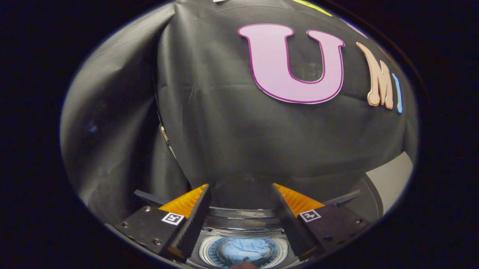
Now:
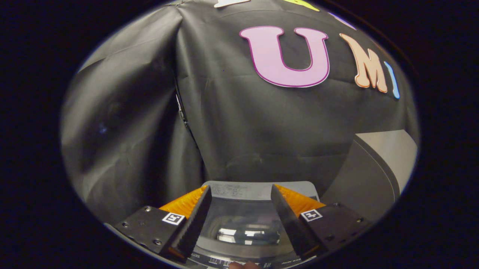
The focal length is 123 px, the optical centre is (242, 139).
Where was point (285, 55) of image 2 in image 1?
[292, 62]
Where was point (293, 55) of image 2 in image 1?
[301, 63]
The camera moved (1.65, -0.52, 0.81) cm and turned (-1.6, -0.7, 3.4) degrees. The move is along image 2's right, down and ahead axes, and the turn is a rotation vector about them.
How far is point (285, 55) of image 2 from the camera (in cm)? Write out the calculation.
In image 1: (292, 62)
Lens distortion: too large to triangulate
Estimated depth ≈ 20.4 cm
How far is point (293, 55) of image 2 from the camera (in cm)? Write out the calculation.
In image 1: (301, 63)
Lens distortion: too large to triangulate
Estimated depth ≈ 19.9 cm
